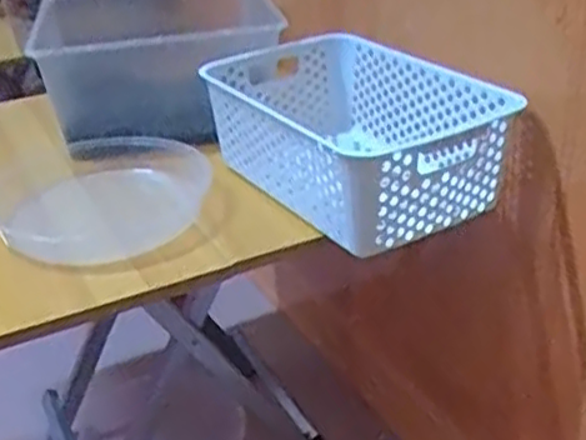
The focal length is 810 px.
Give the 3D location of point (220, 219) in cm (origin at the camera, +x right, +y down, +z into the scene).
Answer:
(-7.1, -0.1, 78.8)

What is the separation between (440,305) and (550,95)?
2.007ft

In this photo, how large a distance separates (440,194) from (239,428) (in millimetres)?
518

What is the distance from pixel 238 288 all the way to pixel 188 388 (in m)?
0.409

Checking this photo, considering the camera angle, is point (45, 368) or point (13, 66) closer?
point (45, 368)

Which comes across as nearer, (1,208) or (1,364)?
(1,208)

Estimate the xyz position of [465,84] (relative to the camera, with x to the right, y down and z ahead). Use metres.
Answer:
(0.171, -0.134, 0.812)

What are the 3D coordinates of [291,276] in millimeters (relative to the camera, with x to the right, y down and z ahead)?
(-2, 102, 1460)

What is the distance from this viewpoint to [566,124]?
0.734 m

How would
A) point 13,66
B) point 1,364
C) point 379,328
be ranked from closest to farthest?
point 1,364 < point 379,328 < point 13,66

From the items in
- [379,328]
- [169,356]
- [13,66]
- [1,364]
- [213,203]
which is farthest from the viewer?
[13,66]

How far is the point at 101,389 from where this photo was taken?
1239 millimetres

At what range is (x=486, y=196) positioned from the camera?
78.1 centimetres

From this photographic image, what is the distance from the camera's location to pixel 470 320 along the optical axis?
1284mm

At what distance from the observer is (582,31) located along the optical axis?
68.8 cm

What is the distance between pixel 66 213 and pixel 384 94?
1.226ft

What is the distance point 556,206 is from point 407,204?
15.3 centimetres

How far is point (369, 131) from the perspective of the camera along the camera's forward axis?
3.106 feet

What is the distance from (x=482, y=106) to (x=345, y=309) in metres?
0.620

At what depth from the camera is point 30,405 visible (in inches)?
48.01

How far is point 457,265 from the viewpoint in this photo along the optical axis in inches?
52.40

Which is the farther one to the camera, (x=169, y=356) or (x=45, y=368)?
(x=45, y=368)

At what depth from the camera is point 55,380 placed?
1.186 meters
